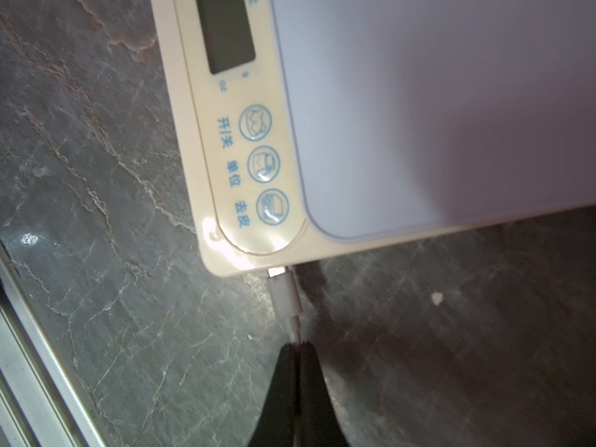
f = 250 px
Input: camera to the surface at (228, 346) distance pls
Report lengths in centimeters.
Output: 11.9
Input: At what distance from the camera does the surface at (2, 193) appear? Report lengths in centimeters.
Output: 13.8
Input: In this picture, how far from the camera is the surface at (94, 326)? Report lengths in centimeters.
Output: 13.2
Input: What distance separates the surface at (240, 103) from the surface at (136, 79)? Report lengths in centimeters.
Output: 7.4
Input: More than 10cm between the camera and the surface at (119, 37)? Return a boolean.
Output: True
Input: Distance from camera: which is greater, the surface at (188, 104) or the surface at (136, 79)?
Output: surface at (136, 79)
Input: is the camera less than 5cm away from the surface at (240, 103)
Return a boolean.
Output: False
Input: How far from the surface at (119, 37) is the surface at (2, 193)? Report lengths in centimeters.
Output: 10.8
